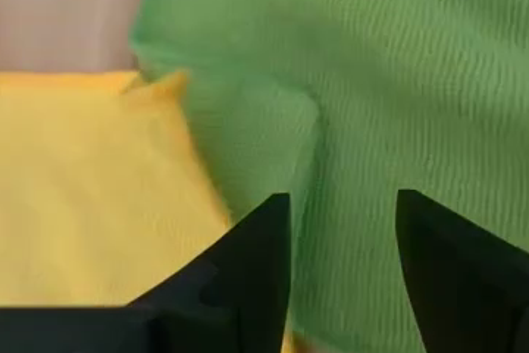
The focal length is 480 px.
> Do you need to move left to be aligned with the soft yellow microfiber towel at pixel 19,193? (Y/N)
Y
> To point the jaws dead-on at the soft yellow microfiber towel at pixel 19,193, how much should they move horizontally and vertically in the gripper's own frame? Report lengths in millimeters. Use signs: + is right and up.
-117, -29
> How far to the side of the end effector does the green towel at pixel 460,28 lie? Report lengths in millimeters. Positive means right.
37
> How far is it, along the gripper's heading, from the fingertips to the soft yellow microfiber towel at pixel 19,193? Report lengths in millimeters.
65
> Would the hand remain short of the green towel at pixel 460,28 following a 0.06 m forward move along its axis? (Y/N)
N
